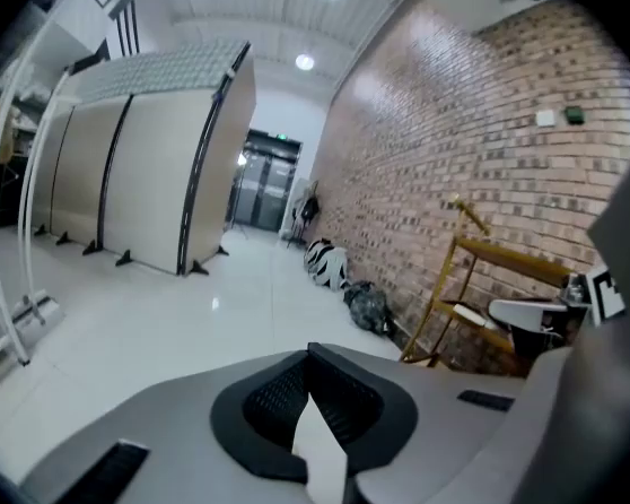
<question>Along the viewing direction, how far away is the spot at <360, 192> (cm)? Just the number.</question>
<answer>191.6</answer>
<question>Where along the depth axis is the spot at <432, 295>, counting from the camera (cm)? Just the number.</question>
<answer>51.4</answer>
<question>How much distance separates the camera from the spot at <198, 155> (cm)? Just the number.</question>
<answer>85.8</answer>
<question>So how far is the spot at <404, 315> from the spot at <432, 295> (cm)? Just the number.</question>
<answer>58.0</answer>
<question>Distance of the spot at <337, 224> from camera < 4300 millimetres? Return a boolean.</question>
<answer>True</answer>
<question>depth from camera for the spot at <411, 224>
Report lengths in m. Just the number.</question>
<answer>1.129</answer>
